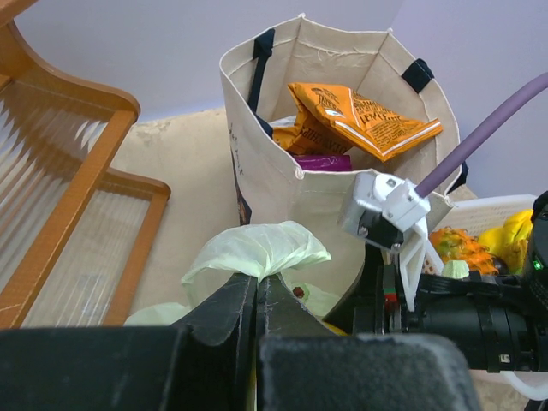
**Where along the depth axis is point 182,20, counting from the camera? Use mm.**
Roughly 500 mm

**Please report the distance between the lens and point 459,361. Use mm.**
Roughly 33 mm

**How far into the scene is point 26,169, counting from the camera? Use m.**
Roughly 0.430 m

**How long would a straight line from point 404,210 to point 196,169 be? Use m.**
Roughly 0.435 m

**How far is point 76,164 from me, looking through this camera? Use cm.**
Roughly 44.8 cm

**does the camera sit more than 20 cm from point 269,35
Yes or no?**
Yes

